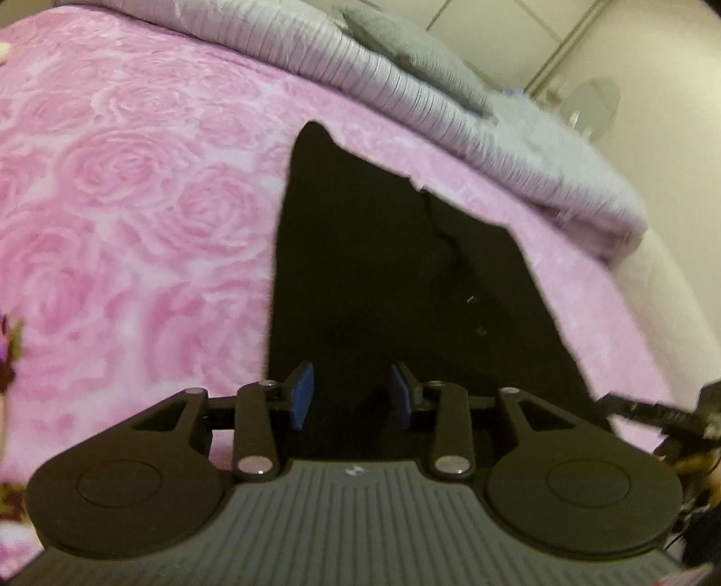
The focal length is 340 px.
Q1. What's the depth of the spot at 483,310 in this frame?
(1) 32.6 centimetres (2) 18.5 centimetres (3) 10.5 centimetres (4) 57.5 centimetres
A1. (1) 32.6 centimetres

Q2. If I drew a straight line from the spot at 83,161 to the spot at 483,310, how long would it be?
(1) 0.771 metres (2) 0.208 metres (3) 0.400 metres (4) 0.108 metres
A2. (3) 0.400 metres

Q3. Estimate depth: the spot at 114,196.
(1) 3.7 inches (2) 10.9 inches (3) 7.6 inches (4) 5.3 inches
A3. (3) 7.6 inches

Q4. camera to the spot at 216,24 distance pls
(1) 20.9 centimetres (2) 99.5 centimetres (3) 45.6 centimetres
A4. (3) 45.6 centimetres

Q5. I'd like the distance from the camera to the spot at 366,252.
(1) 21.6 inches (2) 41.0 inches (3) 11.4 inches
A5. (3) 11.4 inches

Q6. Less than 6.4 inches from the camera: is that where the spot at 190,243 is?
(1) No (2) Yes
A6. (1) No

